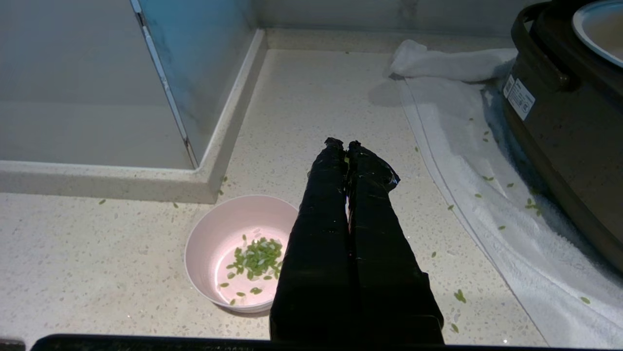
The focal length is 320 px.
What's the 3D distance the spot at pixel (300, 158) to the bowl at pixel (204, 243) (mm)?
The real-world distance between the spot at pixel (300, 158) and the bowl at pixel (204, 243) is approximately 178 millimeters.

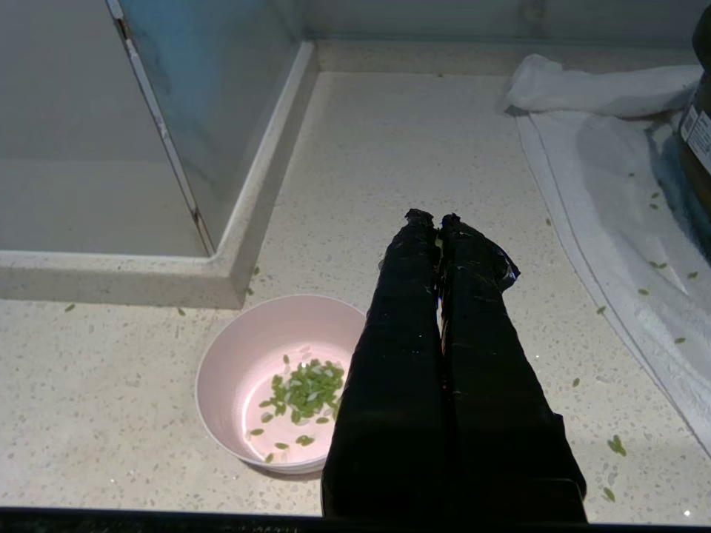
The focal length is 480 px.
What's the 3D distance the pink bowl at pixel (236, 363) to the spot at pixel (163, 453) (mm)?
The real-world distance between the pink bowl at pixel (236, 363) and the spot at pixel (163, 453) is approximately 71 millimeters.

